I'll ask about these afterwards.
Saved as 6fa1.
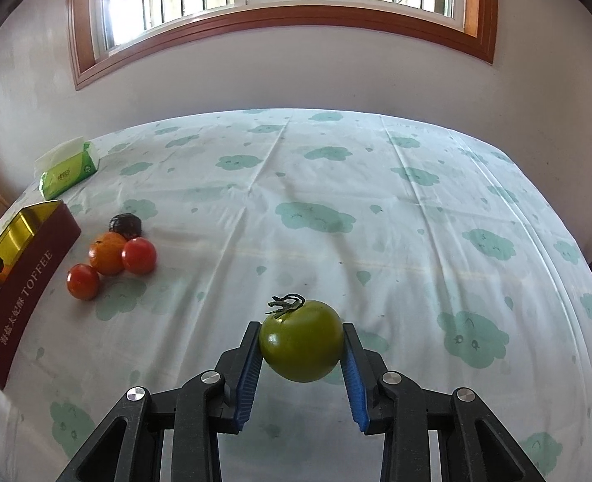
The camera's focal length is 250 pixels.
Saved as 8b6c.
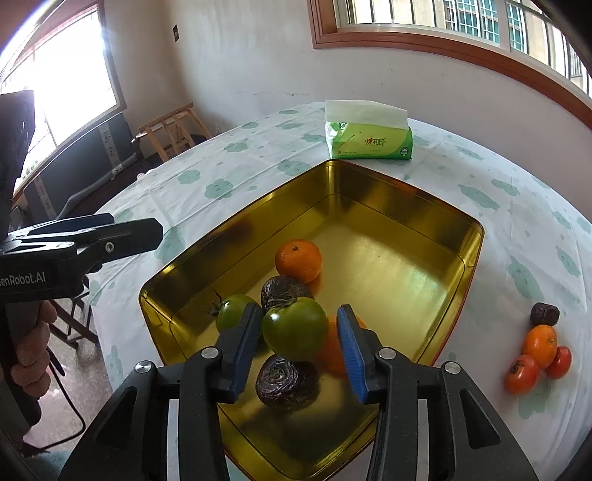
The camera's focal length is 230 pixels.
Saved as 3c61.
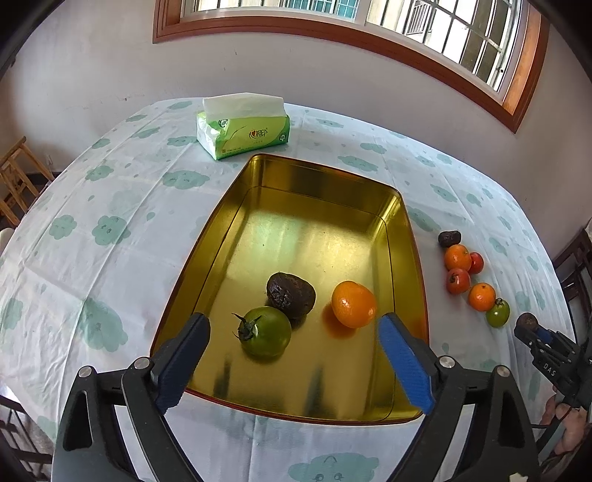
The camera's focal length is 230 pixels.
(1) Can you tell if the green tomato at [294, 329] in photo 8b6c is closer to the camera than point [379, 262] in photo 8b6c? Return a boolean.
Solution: True
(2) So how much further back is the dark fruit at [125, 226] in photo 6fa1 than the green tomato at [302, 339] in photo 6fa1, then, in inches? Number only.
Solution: 4.2
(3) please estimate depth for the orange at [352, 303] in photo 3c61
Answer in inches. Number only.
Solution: 6.6
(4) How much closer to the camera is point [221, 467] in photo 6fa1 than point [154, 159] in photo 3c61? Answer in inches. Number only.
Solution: 8.0
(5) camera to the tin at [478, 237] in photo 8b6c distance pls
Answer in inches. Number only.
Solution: 5.8
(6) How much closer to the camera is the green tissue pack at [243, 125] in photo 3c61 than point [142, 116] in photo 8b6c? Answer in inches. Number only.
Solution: 59.9
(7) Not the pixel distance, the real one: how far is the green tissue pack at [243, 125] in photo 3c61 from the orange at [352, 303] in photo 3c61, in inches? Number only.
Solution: 11.0
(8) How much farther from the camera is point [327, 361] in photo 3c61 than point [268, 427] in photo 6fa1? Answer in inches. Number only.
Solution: 2.2
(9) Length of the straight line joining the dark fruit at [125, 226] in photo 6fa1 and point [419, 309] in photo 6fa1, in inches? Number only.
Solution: 10.2
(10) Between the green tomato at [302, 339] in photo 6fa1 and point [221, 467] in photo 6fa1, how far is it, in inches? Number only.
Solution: 3.6
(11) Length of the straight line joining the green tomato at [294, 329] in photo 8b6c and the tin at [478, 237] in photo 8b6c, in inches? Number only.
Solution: 6.5
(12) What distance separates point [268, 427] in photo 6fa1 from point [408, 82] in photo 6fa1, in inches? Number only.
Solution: 31.9
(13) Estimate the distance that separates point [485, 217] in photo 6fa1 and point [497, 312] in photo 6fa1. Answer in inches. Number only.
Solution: 5.3
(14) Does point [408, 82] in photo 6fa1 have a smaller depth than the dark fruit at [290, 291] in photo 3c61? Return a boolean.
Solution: False
